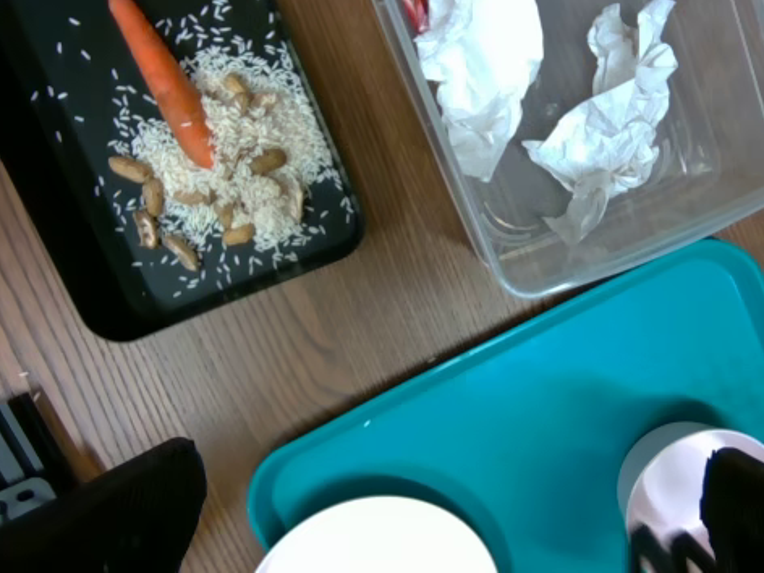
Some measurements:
**Question:** What direction, left or right, puts the gripper in line with the black tray at (2, 28)?
**Answer:** Confirmed: left.

**Question:** From the wrist camera's point of view, how high or low is the carrot at (178, 97) relative to the gripper's aim?
**Answer:** Offset is 3.4 centimetres up.

**Question:** Quick check: fingertips to the carrot at (178, 97), along the approach axis, how far?
**Answer:** 26.7 centimetres along the approach axis.

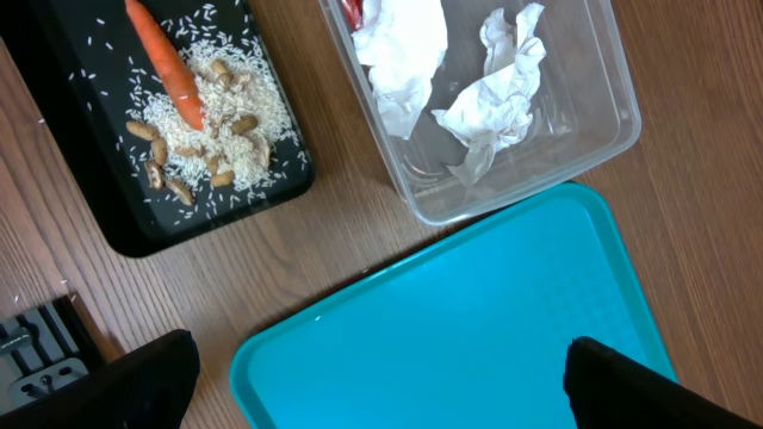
**Question:** What direction, left or right, puts the gripper in line with the small nut scrap at (173, 184)?
**Answer:** Confirmed: left.

**Question:** From the wrist camera's point of view, how high or low is the black tray at (49, 28) relative to the gripper's aim?
**Answer:** Offset is 7.2 centimetres up.

**Question:** Quick check: fingertips to the black tray at (49, 28), along the approach axis, how far?
**Answer:** 29.3 centimetres along the approach axis.

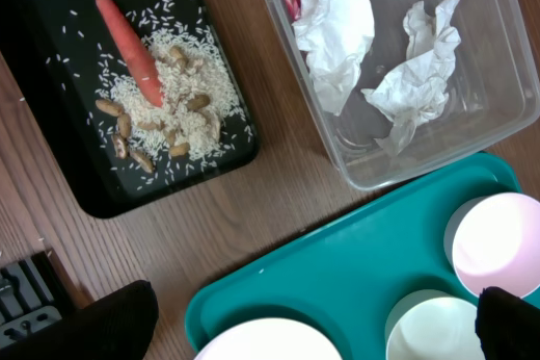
**Question:** What direction, left or right, puts the gripper in line with the black tray at (27, 17)?
**Answer:** Confirmed: left.

**Question:** From the wrist camera's point of view, how high or low is the carrot at (137, 58) relative to the gripper's aim?
**Answer:** Offset is 3.6 centimetres up.

**Question:** Quick check: fingertips to the small nut scrap at (110, 107), along the approach axis, how far?
**Answer:** 26.8 centimetres along the approach axis.

